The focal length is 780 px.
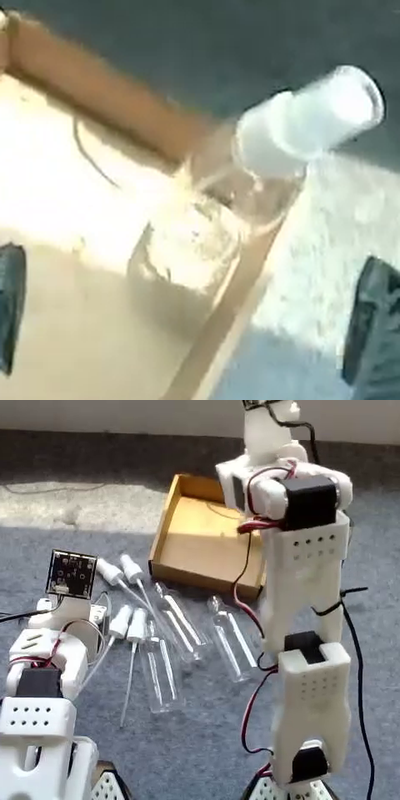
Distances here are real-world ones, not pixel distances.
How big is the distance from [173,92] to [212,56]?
0.03m

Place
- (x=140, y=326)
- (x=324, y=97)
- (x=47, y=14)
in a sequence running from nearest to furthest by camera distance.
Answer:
1. (x=324, y=97)
2. (x=140, y=326)
3. (x=47, y=14)

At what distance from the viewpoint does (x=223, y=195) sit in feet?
0.87

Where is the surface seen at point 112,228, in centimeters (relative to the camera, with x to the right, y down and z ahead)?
(-3.7, 1.2, 33.5)

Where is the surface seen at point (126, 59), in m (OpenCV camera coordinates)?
(-0.034, -0.067, 0.364)

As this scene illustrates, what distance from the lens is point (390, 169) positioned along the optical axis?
0.37 meters

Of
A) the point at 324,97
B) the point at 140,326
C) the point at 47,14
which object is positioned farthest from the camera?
the point at 47,14

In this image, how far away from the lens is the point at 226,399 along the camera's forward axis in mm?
325

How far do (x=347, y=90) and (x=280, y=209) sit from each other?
0.06 m

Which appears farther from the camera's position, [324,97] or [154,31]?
[154,31]

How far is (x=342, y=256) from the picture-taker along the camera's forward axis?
0.35 meters

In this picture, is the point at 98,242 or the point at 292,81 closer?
the point at 98,242

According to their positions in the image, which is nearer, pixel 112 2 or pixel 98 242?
pixel 98 242

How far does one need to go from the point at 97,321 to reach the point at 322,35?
0.595 ft

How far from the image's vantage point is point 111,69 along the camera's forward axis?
316 millimetres

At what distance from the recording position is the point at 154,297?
33.0 cm

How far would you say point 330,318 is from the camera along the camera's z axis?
13.57 inches

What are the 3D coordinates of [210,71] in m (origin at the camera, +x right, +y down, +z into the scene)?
(0.006, -0.061, 0.371)

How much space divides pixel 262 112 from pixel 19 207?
5.49 inches

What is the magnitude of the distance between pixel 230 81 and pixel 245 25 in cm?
3.4

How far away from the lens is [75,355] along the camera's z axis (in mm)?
315

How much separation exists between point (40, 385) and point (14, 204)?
7.5 cm

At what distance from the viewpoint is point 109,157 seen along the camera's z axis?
1.129ft
